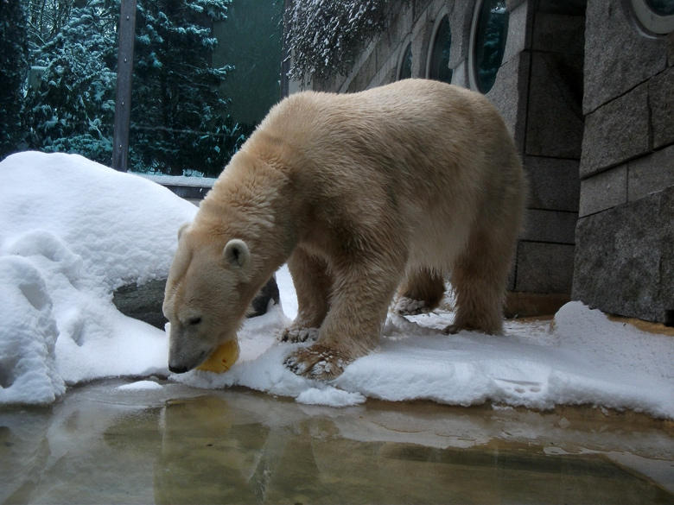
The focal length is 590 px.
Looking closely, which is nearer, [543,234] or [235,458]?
[235,458]

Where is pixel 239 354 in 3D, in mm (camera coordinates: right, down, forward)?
(-516, 542, 3133)

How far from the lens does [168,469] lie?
1.55m

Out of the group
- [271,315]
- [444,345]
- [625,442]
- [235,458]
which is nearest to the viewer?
[235,458]

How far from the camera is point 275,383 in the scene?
2648 millimetres

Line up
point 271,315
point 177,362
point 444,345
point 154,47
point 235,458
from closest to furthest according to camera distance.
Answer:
point 235,458 < point 177,362 < point 444,345 < point 271,315 < point 154,47

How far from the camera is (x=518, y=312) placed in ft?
16.9

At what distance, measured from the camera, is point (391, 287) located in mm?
3018

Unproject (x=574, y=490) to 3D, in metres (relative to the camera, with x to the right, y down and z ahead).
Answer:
(0.64, 0.64, 1.59)

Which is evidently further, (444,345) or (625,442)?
(444,345)

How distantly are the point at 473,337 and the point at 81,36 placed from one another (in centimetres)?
668

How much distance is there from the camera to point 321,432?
203cm

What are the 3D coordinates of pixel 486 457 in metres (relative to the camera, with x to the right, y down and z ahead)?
(0.47, 0.65, 1.86)

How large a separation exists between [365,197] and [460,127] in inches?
40.0

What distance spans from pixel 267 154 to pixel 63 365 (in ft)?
4.53

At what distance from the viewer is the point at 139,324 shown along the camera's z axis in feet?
10.9

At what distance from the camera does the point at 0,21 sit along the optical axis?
5.57 metres

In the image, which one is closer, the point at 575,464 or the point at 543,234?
the point at 575,464

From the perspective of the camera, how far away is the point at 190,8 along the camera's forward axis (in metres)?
8.26

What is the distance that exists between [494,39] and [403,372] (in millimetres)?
3964

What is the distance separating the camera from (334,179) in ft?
9.79

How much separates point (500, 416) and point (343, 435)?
791mm

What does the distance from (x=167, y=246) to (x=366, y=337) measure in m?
1.48
